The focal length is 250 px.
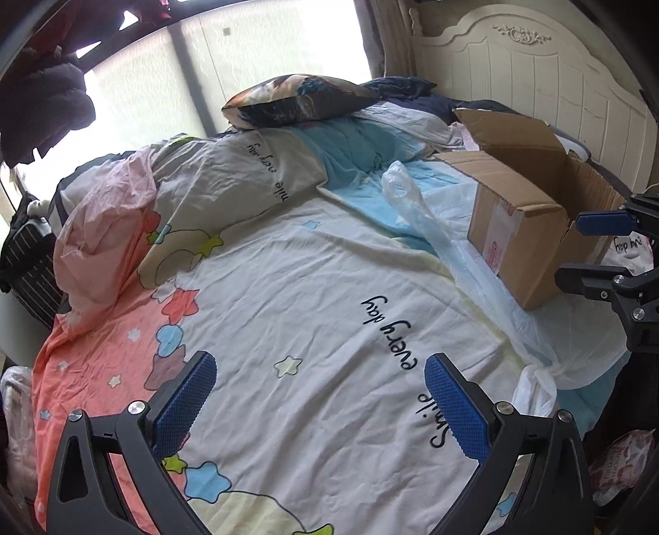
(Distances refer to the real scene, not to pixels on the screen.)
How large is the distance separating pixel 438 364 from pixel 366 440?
175 mm

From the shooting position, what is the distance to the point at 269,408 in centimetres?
26.9

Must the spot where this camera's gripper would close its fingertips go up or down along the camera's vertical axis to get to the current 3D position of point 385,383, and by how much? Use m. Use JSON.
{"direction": "down", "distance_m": 0.076}

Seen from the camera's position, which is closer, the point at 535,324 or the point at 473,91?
the point at 535,324

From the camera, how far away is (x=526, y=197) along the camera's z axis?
0.534ft

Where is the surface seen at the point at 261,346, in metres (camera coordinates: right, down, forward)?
(-0.080, 0.089, 0.335)

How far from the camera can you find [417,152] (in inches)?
22.25

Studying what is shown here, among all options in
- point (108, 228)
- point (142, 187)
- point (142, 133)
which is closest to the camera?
point (108, 228)

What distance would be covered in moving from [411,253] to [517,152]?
0.231 meters

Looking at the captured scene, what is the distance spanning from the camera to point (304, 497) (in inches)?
7.35

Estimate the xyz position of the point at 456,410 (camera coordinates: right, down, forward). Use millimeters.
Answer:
(51, 48, 76)

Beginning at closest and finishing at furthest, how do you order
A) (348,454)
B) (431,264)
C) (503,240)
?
(348,454), (503,240), (431,264)

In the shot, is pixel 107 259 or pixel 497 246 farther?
pixel 107 259

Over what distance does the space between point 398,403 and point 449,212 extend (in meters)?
0.340

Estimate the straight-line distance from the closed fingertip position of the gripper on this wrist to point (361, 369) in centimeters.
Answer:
16.3

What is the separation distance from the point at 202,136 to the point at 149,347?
3.717 ft

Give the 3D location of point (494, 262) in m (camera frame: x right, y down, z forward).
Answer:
(0.251, -0.029, 0.302)

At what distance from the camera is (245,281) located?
1.430 ft

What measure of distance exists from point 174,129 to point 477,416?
1431 mm

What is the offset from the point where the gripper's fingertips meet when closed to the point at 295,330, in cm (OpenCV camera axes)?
(-3.3, 3.1, 21.0)

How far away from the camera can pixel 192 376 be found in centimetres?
8.7

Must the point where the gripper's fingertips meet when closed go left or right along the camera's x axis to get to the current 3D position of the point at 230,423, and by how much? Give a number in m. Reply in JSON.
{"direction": "left", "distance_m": 0.110}

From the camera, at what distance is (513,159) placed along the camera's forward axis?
0.243 meters

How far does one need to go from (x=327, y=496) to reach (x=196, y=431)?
18.6cm

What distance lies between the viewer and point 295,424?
9.72 inches

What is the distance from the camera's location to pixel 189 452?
24.2cm

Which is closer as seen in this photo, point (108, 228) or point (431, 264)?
point (431, 264)
